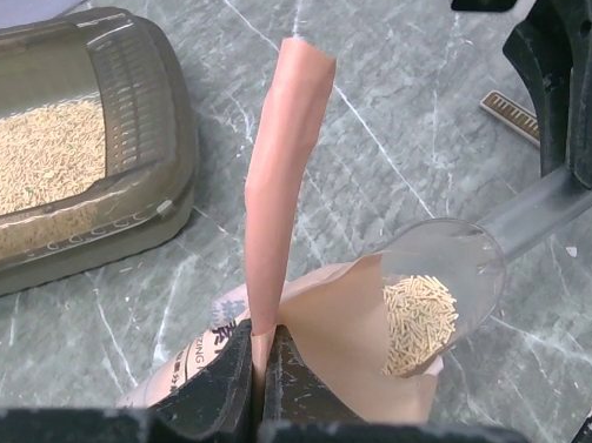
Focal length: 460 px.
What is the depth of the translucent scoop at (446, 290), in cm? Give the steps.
True size ≈ 6.0 cm
Edge pixels: (438, 218), (453, 343)
Size in the image = sqrt((453 - 438)^2 + (343 - 218)^2) = 126 px
Depth = focal length * true size / size in the image = 460 * 6.0 / 126 = 21.9 cm
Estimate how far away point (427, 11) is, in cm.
52.0
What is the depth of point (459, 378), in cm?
33.5
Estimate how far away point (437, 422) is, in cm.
32.3
